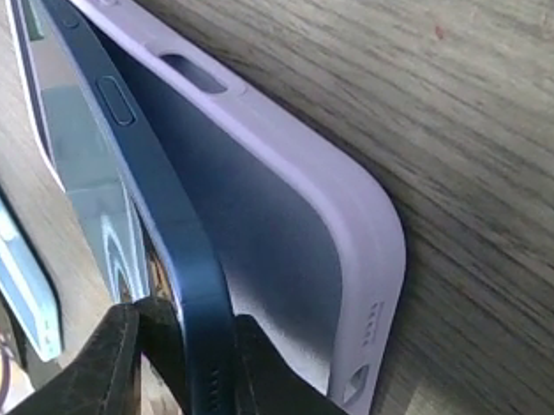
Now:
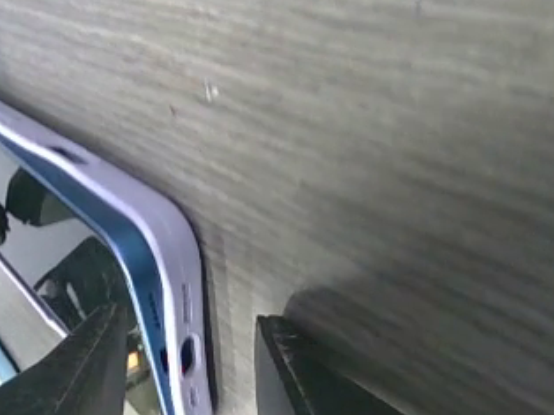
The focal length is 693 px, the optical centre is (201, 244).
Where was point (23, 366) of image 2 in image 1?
[59, 281]
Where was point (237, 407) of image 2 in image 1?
out of view
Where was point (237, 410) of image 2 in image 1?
out of view
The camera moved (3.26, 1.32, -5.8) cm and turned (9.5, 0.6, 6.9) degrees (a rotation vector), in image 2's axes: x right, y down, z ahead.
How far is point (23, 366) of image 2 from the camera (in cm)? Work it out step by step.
Match in image 1: (59, 281)
Lens distortion: small
Without the rotation = (59, 281) rotated by (-9.5, -0.6, -6.9) degrees = (60, 416)
Shift in y = 416 - 366 = 50 px
Pixels from centre = 416 - 244 = 172 px
Depth = (focal length · move down - pixels from centre · move ahead) / shift = (693 · 1.32 - 172 · (-5.8)) / 50 = (914.76 - (-997.6)) / 50 = 1912.36 / 50 = 38.2 cm
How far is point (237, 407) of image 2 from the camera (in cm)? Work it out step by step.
Match in image 1: out of view, so can't triangulate
Depth ≈ 18.2 cm
